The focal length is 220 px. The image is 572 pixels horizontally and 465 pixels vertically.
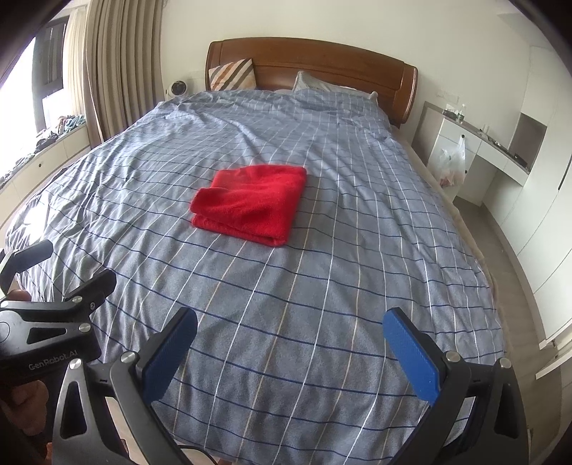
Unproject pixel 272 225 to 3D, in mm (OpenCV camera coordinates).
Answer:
(-26, -33, 359)

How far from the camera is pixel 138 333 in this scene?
240mm

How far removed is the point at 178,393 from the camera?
21.4 cm

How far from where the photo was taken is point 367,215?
46.7 cm

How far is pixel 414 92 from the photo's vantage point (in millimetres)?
1262

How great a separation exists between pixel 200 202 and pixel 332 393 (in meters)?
0.36

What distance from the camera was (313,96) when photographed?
1262mm

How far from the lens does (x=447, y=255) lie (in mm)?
392

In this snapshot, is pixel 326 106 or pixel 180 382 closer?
pixel 180 382

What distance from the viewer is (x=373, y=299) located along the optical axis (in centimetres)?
31.6

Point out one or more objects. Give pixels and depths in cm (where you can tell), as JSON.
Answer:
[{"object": "striped cushion", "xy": [232, 75], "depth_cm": 139.0}, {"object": "white desk", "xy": [476, 143]}, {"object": "blue-grey checked cover", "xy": [322, 304], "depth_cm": 29.9}, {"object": "pillow", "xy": [315, 84], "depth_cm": 132.3}, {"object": "plastic bag", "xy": [452, 159], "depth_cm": 123.9}, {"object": "wooden headboard", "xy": [322, 61], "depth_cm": 129.5}]

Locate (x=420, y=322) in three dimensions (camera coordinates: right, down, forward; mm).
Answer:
(212, 123, 291)

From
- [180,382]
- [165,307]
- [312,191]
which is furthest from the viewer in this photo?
[312,191]

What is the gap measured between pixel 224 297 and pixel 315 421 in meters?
0.21

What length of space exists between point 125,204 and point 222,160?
0.994 ft

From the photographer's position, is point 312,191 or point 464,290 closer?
point 464,290

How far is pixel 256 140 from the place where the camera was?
0.70 m

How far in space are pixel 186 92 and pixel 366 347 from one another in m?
2.55
